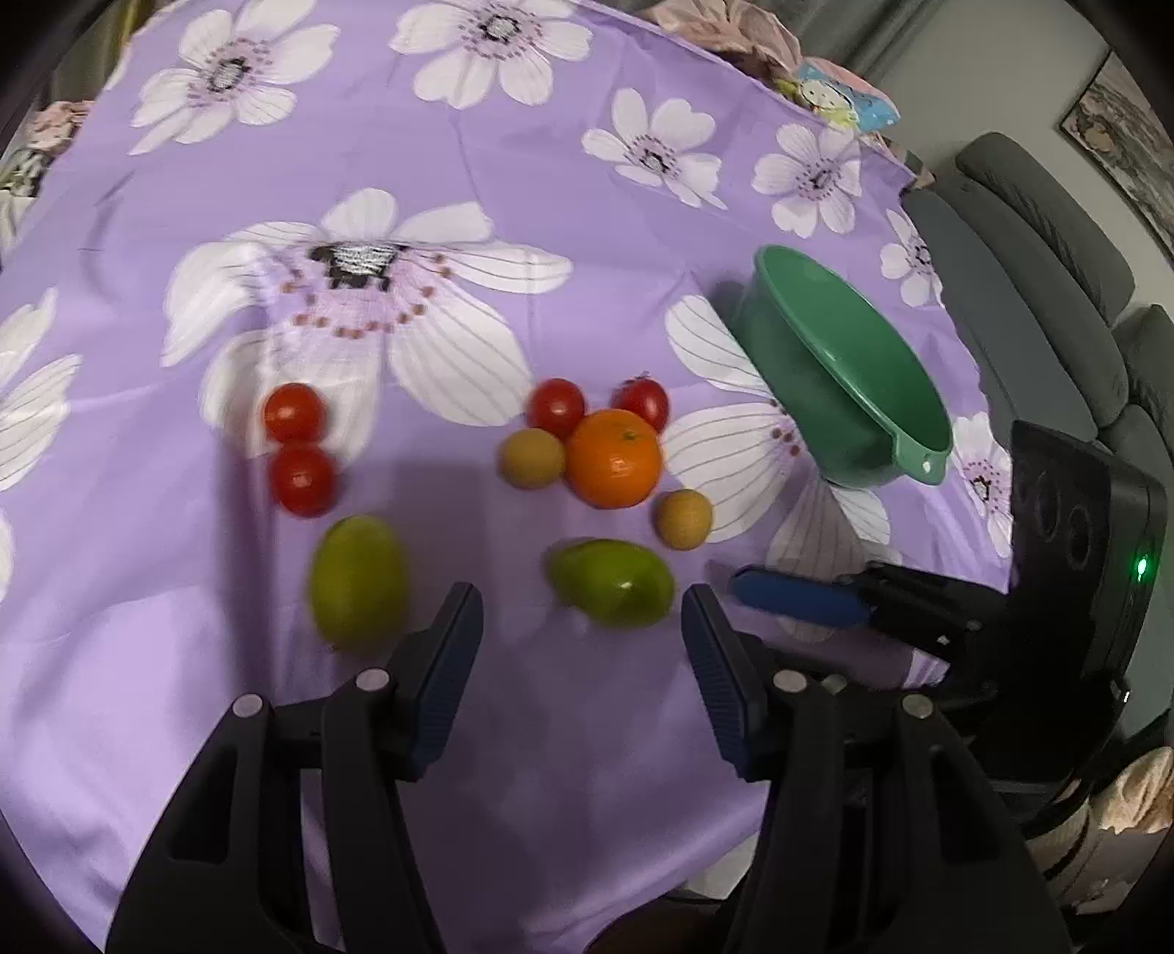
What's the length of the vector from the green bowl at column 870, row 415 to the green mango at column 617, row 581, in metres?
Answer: 0.170 metres
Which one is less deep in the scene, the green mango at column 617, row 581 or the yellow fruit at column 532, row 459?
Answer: The green mango
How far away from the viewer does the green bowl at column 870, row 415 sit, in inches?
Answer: 8.2 inches
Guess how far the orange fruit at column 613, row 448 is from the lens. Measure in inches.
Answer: 7.0 inches
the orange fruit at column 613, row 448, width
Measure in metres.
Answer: 0.039 metres
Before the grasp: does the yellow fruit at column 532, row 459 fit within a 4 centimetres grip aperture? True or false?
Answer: True
